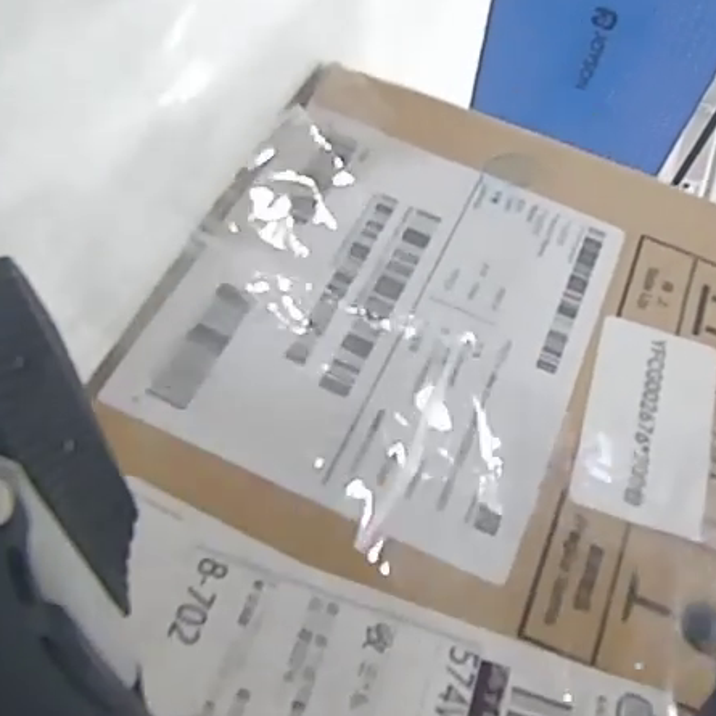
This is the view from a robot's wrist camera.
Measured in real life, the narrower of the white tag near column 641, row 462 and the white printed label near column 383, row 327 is the white tag.
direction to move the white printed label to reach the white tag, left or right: right
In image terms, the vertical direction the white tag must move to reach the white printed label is up.
